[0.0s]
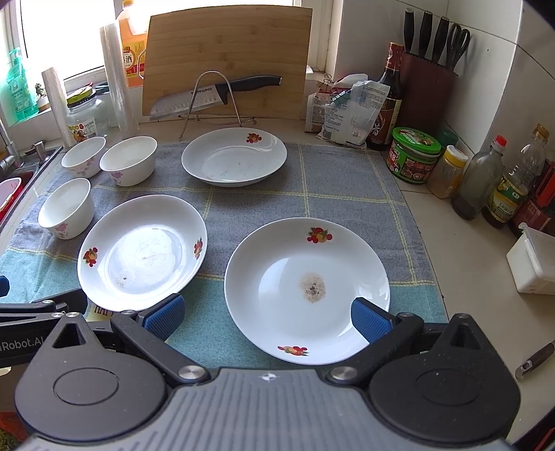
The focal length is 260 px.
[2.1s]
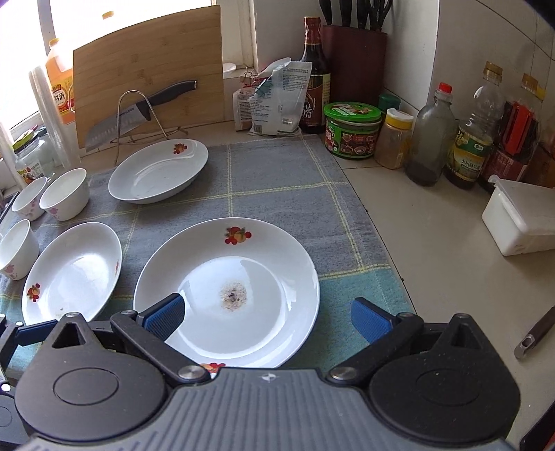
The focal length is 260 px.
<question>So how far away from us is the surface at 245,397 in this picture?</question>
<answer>4.8 cm.</answer>
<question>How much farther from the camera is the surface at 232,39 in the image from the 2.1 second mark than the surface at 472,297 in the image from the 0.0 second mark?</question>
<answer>20.3 cm.</answer>
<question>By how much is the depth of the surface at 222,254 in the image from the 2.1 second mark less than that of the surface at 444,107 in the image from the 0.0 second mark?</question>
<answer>12.0 cm.</answer>
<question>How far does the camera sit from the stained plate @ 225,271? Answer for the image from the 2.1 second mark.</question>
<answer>27.4 cm.</answer>
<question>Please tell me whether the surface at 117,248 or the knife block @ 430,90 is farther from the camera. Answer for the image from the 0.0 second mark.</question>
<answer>The knife block @ 430,90.</answer>
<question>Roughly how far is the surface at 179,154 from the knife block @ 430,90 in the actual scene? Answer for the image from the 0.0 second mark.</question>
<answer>51.7 cm.</answer>
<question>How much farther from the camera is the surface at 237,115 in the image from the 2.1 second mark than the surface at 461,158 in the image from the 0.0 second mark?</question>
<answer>13.6 cm.</answer>
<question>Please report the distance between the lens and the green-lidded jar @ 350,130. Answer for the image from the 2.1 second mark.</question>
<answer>37.7 cm.</answer>
